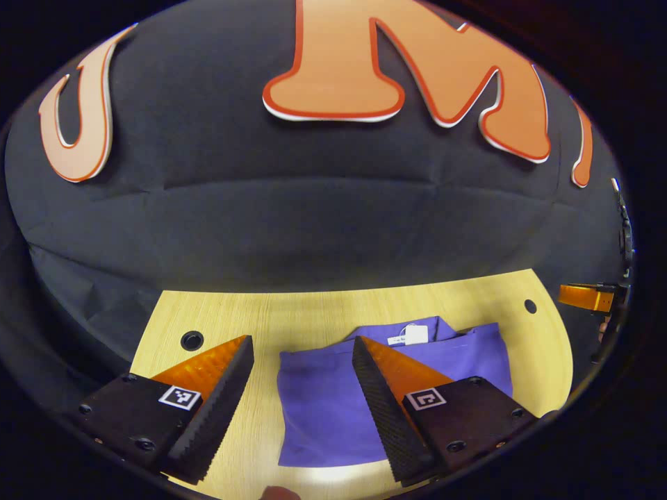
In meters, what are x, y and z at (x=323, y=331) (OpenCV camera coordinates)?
(-0.015, 0.177, 0.399)

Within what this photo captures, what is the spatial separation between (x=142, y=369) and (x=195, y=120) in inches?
21.34

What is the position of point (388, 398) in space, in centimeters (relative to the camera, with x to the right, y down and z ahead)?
(2.8, 7.5, 7.7)

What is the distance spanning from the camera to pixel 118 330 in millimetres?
385

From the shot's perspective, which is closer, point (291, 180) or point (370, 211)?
point (291, 180)

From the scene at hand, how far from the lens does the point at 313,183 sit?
0.810 ft

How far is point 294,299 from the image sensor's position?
0.448 meters

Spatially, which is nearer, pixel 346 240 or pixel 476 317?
pixel 346 240

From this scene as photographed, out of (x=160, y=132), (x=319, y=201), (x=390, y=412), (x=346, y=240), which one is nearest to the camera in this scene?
(x=390, y=412)

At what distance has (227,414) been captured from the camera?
0.073 m

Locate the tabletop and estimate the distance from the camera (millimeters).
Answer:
(301, 316), 421 millimeters

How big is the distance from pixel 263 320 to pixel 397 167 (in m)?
0.388

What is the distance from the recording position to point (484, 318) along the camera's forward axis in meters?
0.418

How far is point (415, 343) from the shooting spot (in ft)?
1.203

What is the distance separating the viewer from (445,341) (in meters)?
0.364

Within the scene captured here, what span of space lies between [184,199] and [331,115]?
8.30 inches

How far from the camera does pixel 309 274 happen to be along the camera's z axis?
401 mm

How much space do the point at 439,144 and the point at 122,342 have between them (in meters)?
0.936
